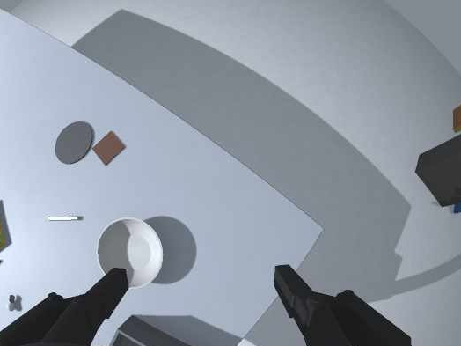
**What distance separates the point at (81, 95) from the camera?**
445 millimeters

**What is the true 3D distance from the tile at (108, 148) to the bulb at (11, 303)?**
428 millimeters

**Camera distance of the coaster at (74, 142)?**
406 millimeters

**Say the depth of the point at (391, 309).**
1145 millimeters

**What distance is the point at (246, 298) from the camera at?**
360 millimeters

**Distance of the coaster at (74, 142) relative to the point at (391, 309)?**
1955 millimeters

